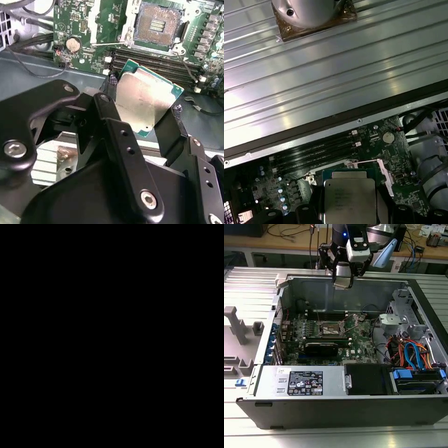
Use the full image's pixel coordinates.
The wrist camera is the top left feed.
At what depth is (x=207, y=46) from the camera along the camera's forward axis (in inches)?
11.21

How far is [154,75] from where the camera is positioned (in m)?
0.145

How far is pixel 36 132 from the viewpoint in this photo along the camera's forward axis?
0.091 m

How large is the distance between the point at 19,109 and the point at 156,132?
0.344 feet

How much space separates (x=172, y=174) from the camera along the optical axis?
9.1cm

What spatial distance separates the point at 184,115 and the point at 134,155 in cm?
22.4

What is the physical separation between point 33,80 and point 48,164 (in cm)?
25.4

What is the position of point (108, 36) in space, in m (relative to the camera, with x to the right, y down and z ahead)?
(-0.005, -0.108, 0.291)

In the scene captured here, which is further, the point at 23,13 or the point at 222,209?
the point at 23,13

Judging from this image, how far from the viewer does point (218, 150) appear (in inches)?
8.98

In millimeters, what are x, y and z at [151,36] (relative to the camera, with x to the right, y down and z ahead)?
(57, -107, 281)

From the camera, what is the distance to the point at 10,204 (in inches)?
2.34

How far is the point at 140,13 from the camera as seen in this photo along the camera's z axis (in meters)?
0.263

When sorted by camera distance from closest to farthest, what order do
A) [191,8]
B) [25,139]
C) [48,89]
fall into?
[25,139] < [48,89] < [191,8]

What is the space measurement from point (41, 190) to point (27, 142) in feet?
0.054

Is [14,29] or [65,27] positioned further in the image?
[14,29]

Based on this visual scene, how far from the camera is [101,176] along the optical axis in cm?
7.3
